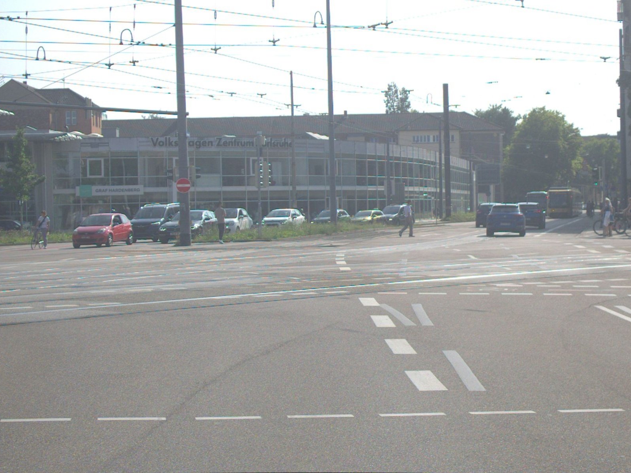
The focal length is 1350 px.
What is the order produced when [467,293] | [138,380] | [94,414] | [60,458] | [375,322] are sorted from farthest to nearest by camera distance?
[467,293]
[375,322]
[138,380]
[94,414]
[60,458]

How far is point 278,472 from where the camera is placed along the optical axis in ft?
26.2

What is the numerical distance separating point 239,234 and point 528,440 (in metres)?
50.0

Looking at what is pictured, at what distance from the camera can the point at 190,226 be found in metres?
60.5

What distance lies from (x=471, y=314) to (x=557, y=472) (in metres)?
11.0

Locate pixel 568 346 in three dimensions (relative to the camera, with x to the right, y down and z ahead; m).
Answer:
(2.86, 1.23, 15.30)

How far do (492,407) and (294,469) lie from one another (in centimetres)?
322

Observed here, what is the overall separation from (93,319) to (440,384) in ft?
24.0

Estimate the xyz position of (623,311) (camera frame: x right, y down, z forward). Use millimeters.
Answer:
(4431, 1072, 19460)

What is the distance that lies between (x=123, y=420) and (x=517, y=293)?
13.6 metres

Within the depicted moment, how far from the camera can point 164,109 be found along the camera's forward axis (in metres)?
54.6

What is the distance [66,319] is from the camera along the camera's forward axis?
18.4 m

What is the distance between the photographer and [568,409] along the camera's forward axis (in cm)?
1060

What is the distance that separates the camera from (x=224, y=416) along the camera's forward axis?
33.6ft

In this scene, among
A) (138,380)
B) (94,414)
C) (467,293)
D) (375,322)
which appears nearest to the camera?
(94,414)

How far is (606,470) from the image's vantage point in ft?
26.3

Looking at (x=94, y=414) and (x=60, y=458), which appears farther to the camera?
(x=94, y=414)

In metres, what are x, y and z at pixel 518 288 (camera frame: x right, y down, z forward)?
(3.50, 0.90, 23.41)

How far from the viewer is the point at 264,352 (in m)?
14.6

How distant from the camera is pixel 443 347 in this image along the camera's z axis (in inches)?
594

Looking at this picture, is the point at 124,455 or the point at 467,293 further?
the point at 467,293

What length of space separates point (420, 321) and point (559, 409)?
7.25 m
